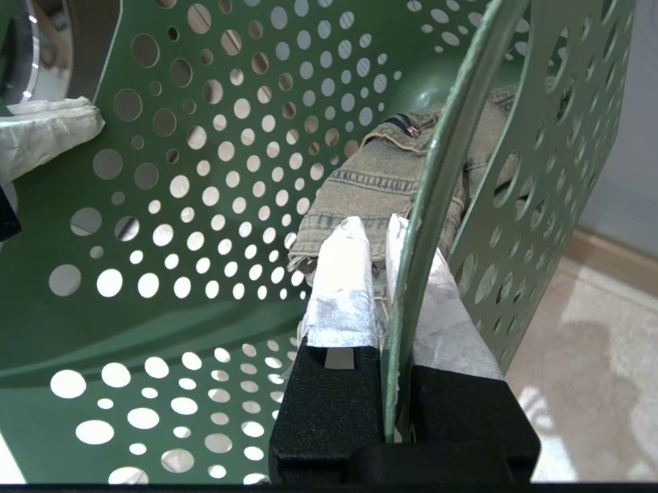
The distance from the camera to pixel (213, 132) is 303 mm.
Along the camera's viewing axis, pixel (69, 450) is 215 mm out.
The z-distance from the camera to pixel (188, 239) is 319 mm.
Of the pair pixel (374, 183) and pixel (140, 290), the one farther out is pixel (374, 183).
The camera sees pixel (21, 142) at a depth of 201 mm.
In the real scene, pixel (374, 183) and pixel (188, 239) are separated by 153 mm, point to point.
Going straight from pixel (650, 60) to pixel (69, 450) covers 555 mm.
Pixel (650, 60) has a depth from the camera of 408 mm.
